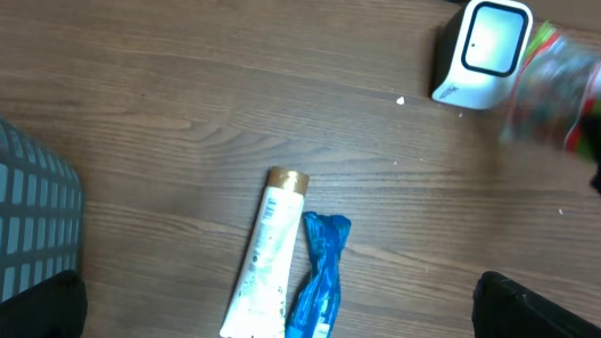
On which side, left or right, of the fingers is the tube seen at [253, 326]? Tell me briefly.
Left!
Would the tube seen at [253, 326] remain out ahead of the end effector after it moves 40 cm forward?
nope
